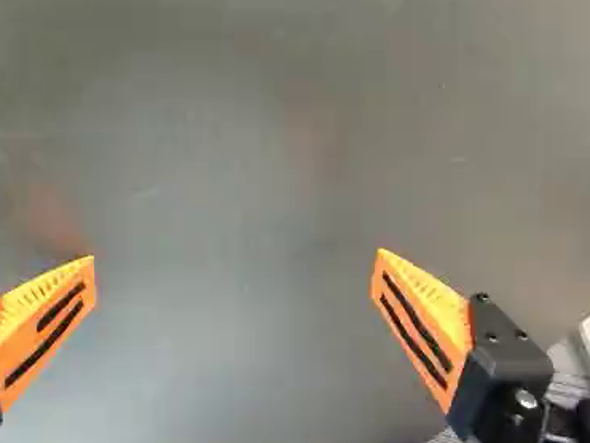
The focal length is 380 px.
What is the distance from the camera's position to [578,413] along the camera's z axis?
12.6 centimetres

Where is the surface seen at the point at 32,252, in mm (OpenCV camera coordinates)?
(-108, 14, 143)

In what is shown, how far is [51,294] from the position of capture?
0.448 feet

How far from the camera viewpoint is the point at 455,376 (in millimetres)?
140

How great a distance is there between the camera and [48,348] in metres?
0.142

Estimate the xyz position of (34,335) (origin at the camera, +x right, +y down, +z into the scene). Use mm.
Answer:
(-95, 42, 129)

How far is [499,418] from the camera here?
11.8 centimetres

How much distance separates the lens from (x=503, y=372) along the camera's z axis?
129 millimetres

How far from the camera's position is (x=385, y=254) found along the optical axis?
18.8 centimetres

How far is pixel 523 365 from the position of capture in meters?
0.133

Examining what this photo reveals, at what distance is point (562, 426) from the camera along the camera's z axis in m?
0.124
